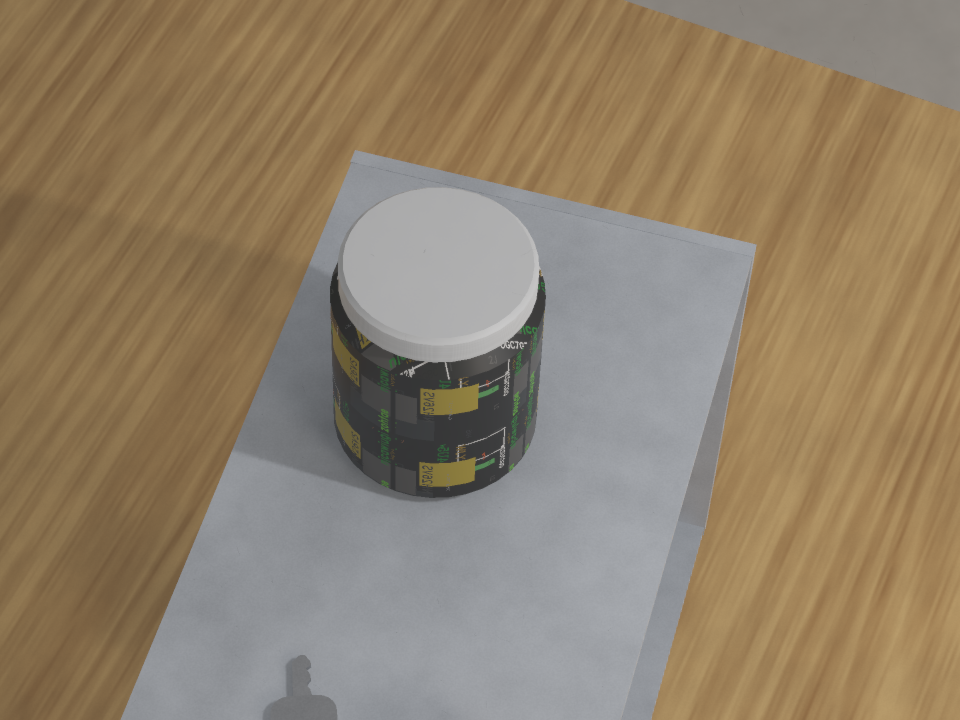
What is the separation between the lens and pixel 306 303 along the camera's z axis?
45.46 inches

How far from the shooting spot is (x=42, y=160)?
1.50 meters

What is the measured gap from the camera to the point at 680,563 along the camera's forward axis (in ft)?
4.41

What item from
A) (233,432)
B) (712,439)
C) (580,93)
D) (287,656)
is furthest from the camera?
(580,93)

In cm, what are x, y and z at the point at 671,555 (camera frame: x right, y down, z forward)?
(9.8, 10.1, 134.8)

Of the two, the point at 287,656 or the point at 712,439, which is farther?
the point at 712,439

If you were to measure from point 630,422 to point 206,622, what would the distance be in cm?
20.2

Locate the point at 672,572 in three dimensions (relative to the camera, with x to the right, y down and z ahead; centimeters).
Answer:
(9.9, 10.9, 134.2)

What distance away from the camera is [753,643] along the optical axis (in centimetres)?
132.7

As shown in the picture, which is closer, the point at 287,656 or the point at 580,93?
the point at 287,656

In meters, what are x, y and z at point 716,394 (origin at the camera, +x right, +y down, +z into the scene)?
(0.114, 0.017, 1.265)

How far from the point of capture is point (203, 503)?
1367 mm

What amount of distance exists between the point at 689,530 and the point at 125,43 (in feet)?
1.53

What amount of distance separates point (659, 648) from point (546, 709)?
284 mm

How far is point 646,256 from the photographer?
1175mm

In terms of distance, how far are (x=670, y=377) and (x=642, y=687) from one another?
227mm

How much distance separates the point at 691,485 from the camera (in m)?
1.33

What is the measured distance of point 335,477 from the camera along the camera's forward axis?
1.10 m

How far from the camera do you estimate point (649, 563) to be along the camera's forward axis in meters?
1.08

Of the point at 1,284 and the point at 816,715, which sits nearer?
the point at 816,715

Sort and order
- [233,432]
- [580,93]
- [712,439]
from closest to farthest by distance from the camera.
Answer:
[712,439] < [233,432] < [580,93]

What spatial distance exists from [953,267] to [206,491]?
43.9 centimetres

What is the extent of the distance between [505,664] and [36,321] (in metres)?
0.48
